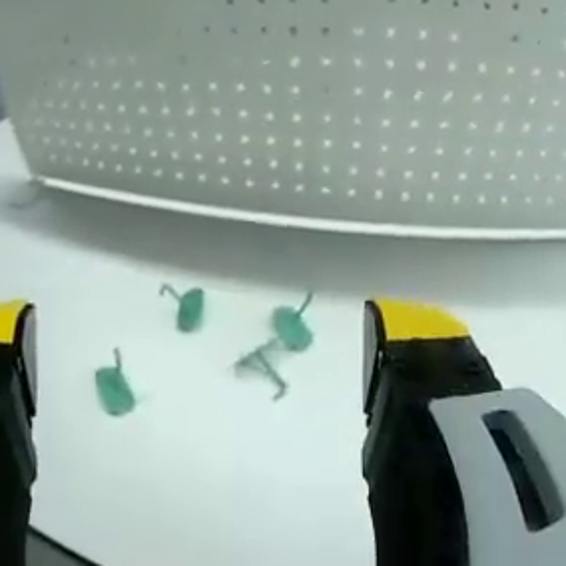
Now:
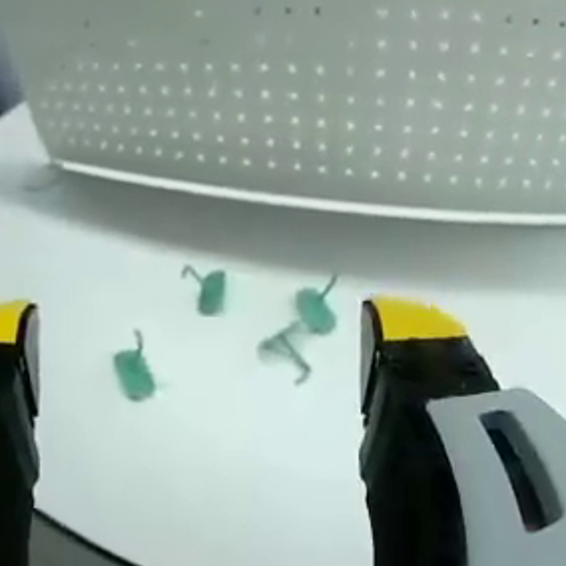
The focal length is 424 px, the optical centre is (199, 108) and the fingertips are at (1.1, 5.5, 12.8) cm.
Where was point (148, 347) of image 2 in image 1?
[127, 365]
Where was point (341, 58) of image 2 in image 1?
[319, 77]
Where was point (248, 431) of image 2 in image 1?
[226, 445]
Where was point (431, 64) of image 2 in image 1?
[409, 83]
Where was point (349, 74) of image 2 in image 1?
[326, 93]
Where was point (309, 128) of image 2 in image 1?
[286, 147]
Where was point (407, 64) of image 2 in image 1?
[384, 83]
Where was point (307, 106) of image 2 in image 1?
[283, 126]
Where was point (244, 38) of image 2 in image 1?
[222, 57]
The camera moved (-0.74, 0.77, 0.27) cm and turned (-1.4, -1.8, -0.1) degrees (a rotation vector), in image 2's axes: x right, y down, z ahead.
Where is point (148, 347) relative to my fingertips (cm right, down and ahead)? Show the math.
Match in image 1: (127, 365)
Lens distortion: too large to triangulate
Depth by eye ≈ 30.0 cm
Right of the camera ≈ -4.1 cm
Down from the camera ≈ 19.3 cm
Offset = (right, down, depth) - fingertips = (-4.1, 19.3, 30.0) - (1.1, 5.5, 12.8) = (-5.2, 13.8, 17.2) cm
Between the fingers? no
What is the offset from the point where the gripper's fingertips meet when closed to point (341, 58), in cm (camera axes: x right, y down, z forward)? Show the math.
Match in image 1: (319, 77)
Lens distortion: small
With the camera's turn undone = (319, 77) rotated by (1.4, 1.8, 0.1) degrees = (334, 66)
Parallax in y = 66 - 58 = 8 px, too small to triangulate
Depth by eye ≈ 33.0 cm
Right of the camera ≈ 11.6 cm
Down from the camera ≈ -4.0 cm
Offset = (right, down, depth) - fingertips = (11.6, -4.0, 33.0) - (1.1, 5.5, 12.8) = (10.5, -9.5, 20.2) cm
Between the fingers? no
